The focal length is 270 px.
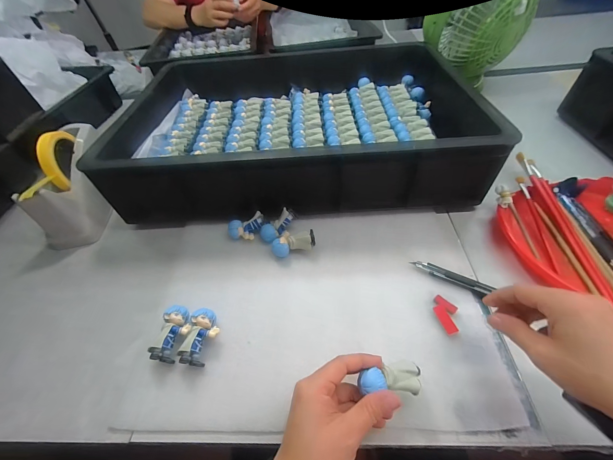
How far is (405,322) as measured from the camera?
12.62 inches

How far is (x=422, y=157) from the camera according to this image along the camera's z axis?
349mm

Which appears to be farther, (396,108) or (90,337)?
(396,108)

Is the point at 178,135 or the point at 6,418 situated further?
the point at 178,135

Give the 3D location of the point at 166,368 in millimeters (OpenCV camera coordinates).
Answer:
(-159, 157, 306)

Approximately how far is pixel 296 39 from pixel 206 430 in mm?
1031

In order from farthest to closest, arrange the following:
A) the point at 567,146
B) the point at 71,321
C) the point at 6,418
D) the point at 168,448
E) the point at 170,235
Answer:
the point at 168,448
the point at 567,146
the point at 170,235
the point at 71,321
the point at 6,418

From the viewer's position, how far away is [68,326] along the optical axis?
354mm

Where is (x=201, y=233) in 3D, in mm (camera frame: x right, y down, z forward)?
(-168, 6, 431)

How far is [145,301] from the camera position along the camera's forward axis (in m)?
0.362

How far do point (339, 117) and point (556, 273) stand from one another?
424 millimetres

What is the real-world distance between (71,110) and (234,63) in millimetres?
379

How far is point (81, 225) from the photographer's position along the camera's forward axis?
1.394ft

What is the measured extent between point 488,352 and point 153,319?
0.399 metres

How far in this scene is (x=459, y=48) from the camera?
67.4 centimetres

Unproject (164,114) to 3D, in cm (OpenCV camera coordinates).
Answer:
(-28.7, -23.4, 54.5)

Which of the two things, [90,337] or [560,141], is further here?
[560,141]

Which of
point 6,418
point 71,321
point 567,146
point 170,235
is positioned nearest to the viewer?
point 6,418

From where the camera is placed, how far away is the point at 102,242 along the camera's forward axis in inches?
17.32

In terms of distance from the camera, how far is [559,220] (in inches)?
15.23

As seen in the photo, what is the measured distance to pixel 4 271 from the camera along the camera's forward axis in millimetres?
416

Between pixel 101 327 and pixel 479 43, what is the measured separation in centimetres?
84.4

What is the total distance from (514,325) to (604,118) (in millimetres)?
506
